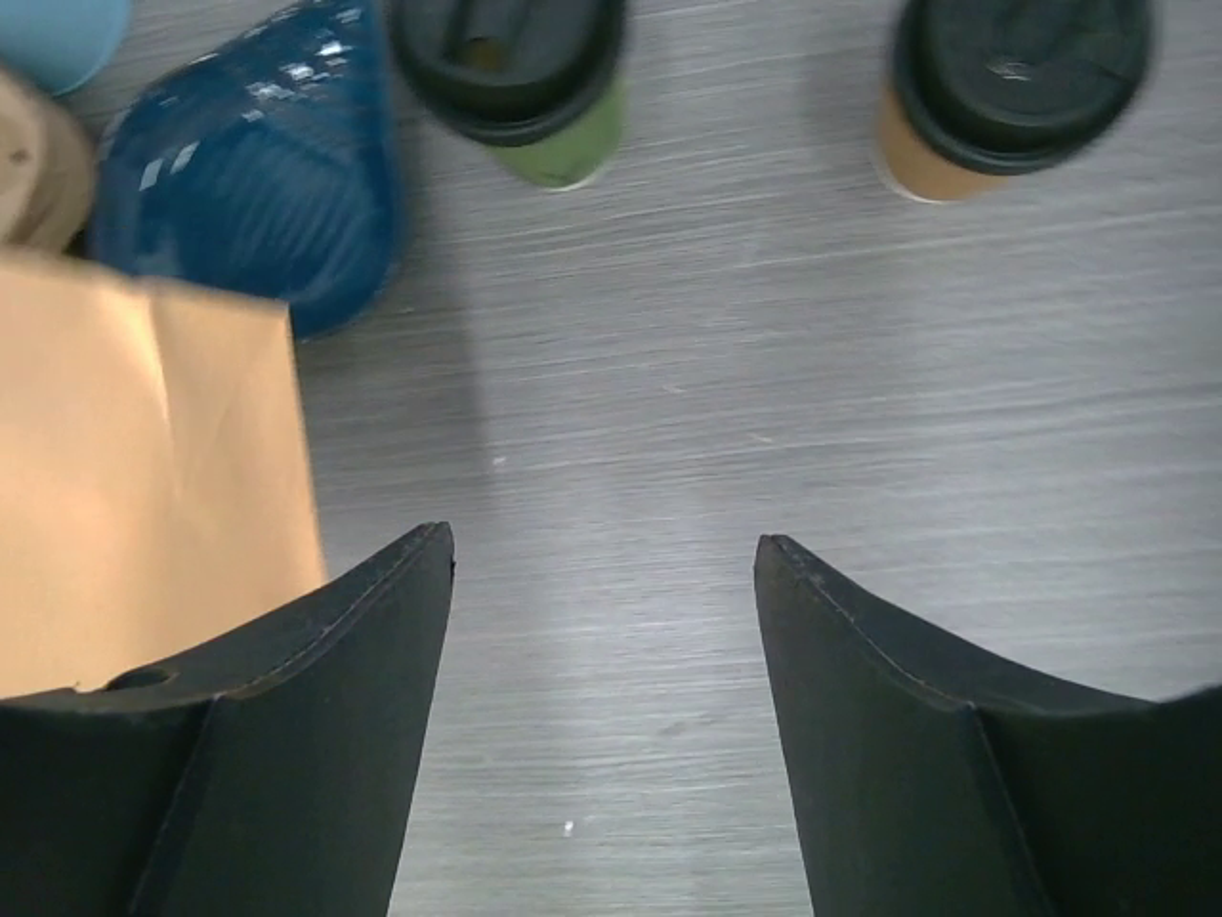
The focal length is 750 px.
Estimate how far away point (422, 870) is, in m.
0.397
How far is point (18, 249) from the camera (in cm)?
34.1
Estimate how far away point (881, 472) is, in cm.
36.2
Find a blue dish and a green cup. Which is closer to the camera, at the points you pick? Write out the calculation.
Blue dish: at (249, 172), depth: about 37.3 cm
Green cup: at (520, 75), depth: about 25.1 cm
Depths: 25.1 < 37.3
Closer: green cup
